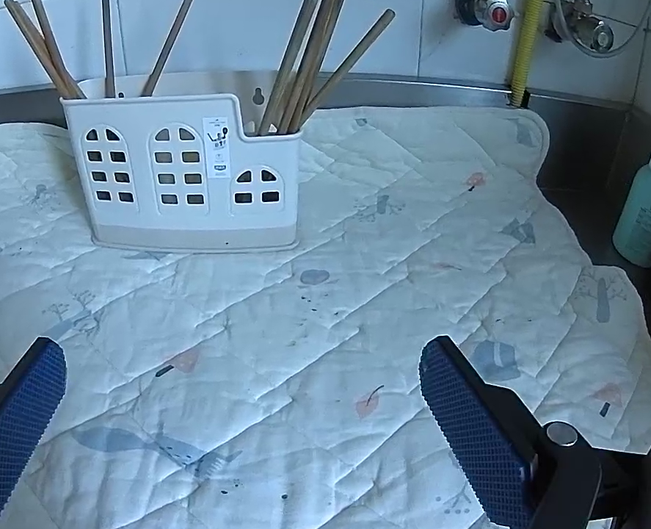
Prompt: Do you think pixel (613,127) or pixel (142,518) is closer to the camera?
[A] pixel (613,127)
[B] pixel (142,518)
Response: [B] pixel (142,518)

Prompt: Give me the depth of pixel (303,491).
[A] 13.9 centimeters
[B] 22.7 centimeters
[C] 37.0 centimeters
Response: [B] 22.7 centimeters

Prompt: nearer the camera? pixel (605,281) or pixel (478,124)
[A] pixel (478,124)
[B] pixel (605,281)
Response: [B] pixel (605,281)

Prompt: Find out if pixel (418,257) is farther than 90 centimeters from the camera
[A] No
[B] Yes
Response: [A] No

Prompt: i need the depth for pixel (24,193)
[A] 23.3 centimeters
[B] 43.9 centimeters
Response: [B] 43.9 centimeters

